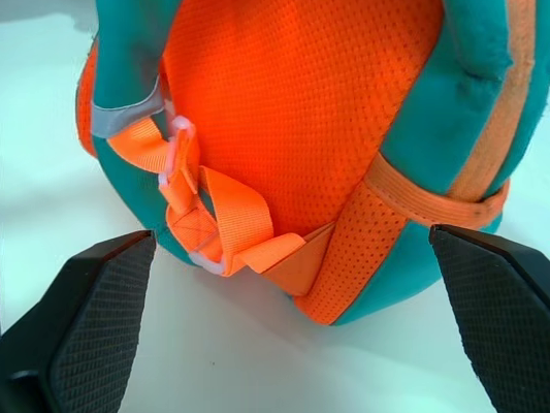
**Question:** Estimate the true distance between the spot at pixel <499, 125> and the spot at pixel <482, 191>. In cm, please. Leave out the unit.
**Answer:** 2.2

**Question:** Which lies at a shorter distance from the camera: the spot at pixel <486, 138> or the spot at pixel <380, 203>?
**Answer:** spot at pixel <486, 138>

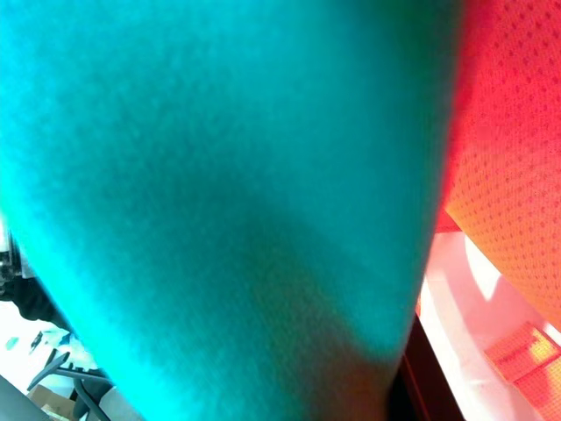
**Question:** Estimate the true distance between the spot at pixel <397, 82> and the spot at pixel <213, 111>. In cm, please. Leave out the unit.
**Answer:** 2.9

